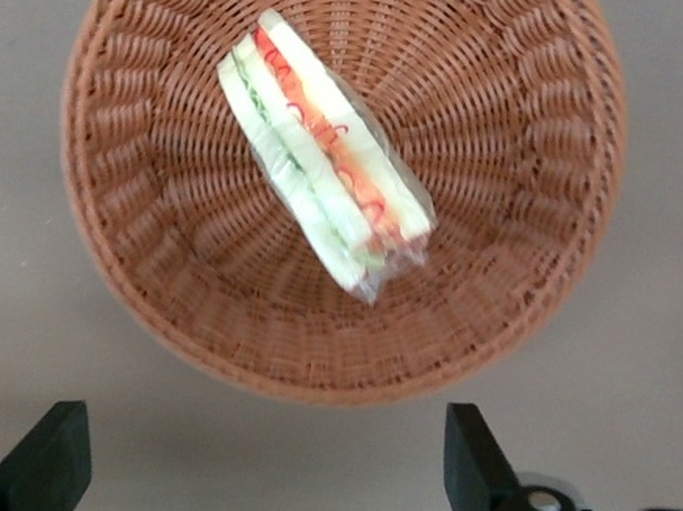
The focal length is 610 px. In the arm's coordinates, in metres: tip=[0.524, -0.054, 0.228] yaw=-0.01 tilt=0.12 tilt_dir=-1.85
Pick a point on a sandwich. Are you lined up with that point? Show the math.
Sandwich: pixel (319, 155)
Spot straight below the gripper: (307, 200)
Offset right in the image ≈ 0.011 m
Offset up in the image ≈ 0.047 m
Image right, in the arm's axes = (cos(yaw), sin(yaw)) = (cos(-0.01), sin(-0.01)) = (1.000, -0.010)
Image up, in the arm's axes = (-sin(yaw), cos(yaw)) = (0.010, 1.000)
Move = offset right · image right + offset up · image up = 0.011 · (1.000, -0.010) + 0.047 · (0.010, 1.000) = (0.011, 0.047) m
Target = tip + move = (0.524, -0.054) + (0.011, 0.047) = (0.535, -0.007) m
Distance to move = √(0.011² + 0.047²) = 0.048 m
Lined up (within 0.02 m)? 0.048 ≥ 0.02, so no
